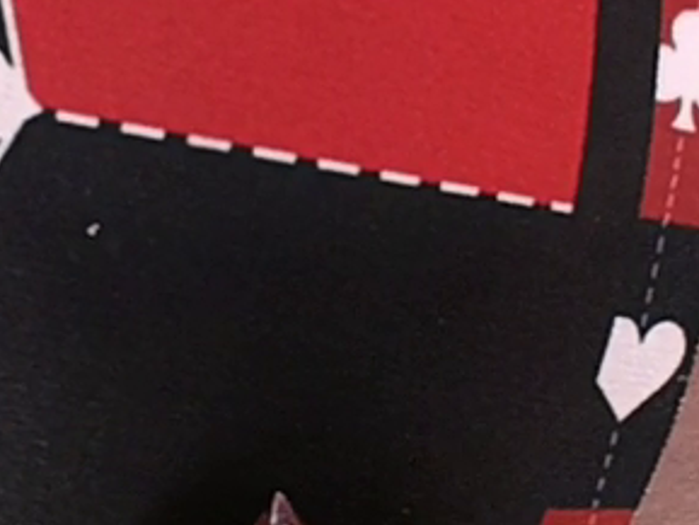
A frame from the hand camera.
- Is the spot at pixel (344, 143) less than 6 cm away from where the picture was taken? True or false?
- false
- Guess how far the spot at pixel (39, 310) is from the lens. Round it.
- It's roughly 9 cm from the lens.
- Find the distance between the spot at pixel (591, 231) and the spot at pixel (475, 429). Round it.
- Approximately 3 cm.
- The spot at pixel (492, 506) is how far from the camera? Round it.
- Around 11 cm.
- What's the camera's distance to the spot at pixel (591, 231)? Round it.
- I'd estimate 10 cm.
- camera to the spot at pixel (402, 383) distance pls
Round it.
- The spot at pixel (402, 383) sits about 10 cm away.
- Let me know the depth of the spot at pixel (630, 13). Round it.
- Looks like 10 cm.
